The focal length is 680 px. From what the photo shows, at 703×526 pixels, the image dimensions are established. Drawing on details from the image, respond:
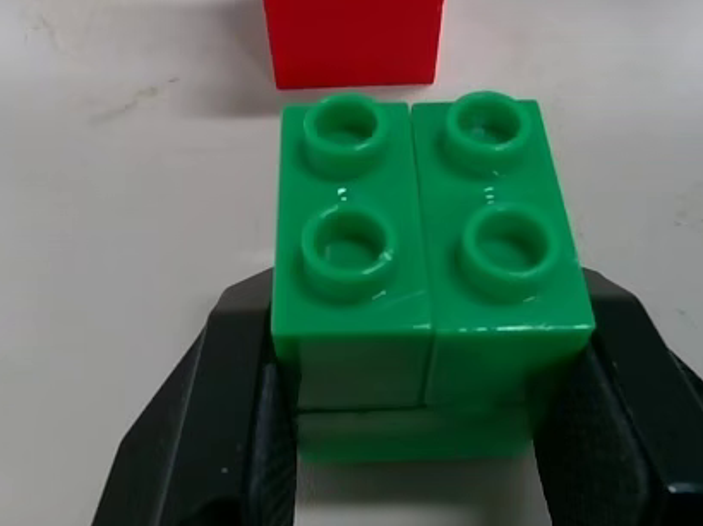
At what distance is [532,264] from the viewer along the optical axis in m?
0.074

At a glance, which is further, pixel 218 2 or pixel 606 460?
pixel 218 2

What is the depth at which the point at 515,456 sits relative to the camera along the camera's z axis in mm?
87

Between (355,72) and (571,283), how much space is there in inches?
2.99

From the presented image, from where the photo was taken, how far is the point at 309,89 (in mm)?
137

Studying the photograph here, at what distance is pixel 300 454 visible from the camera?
9.0 cm

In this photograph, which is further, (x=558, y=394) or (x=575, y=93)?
(x=575, y=93)

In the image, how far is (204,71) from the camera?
0.460ft

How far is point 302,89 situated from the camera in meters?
0.137

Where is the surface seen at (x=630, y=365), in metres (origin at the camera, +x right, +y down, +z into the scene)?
(0.028, 0.010, 0.069)

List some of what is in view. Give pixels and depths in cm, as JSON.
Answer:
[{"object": "green cube", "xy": [436, 263], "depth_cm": 7.5}]

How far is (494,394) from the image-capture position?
80 millimetres

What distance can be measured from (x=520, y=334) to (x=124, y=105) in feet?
0.324

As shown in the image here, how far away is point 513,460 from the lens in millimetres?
90

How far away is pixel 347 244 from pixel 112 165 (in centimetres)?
6.9

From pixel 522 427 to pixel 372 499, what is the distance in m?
0.021

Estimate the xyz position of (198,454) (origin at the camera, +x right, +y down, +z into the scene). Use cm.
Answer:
(-1.4, 1.7, 6.1)
